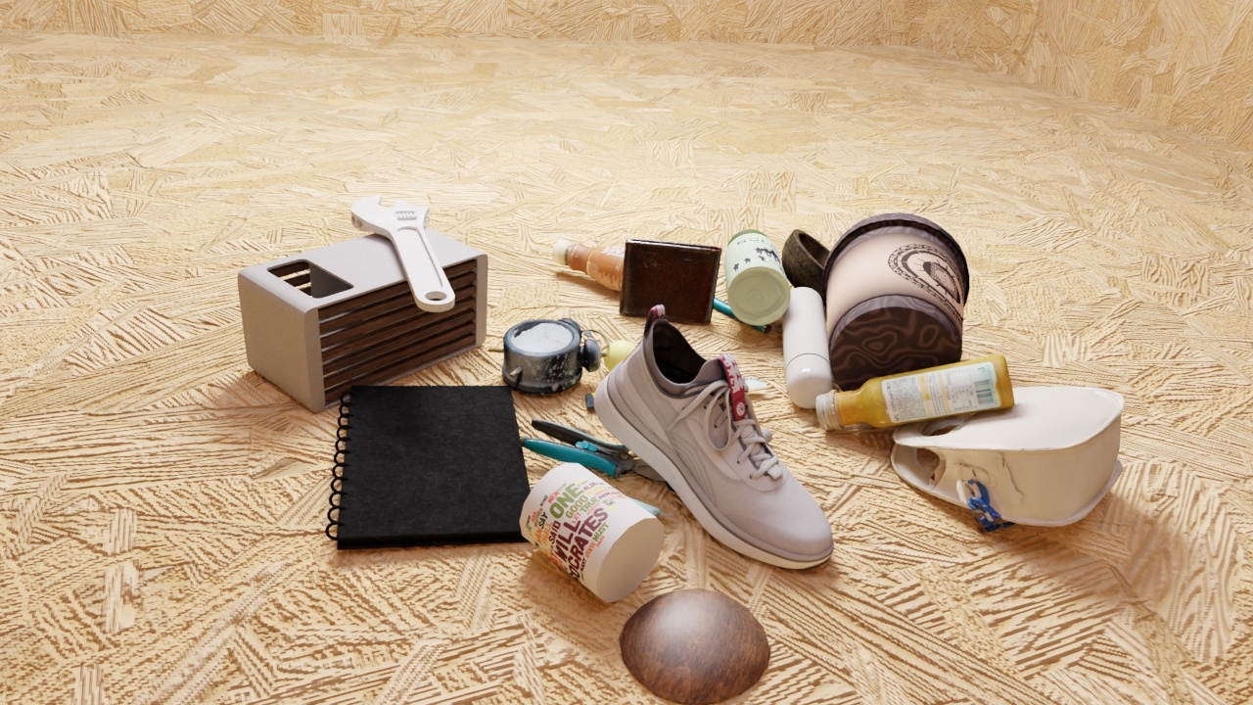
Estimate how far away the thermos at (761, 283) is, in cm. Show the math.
Opposite edges: (751, 229), (763, 324)
Real size across the view ≈ 12.7 cm
Apparent size = sqrt((763 - 751)^2 + (324 - 229)^2) = 96 px
Focal length ≈ 900 px
Distance = focal length * real size / apparent size = 900 * 12.7 / 96 = 119.1 cm
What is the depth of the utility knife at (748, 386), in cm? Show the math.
Opposite edges: (584, 402), (768, 384)
Real size across the view ≈ 19.9 cm
Apparent size = sqrt((768 - 584)^2 + (402 - 384)^2) = 185 px
Distance = focal length * real size / apparent size = 900 * 19.9 / 185 = 96.8 cm
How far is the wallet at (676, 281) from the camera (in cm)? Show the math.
Opposite edges: (621, 277), (715, 286)
Real size across the view ≈ 11.8 cm
Apparent size = sqrt((715 - 621)^2 + (286 - 277)^2) = 94 px
Distance = focal length * real size / apparent size = 900 * 11.8 / 94 = 113.0 cm
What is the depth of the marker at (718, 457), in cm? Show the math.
Opposite edges: (665, 461), (782, 464)
Real size across the view ≈ 11.2 cm
Apparent size = sqrt((782 - 665)^2 + (464 - 461)^2) = 117 px
Distance = focal length * real size / apparent size = 900 * 11.2 / 117 = 86.2 cm
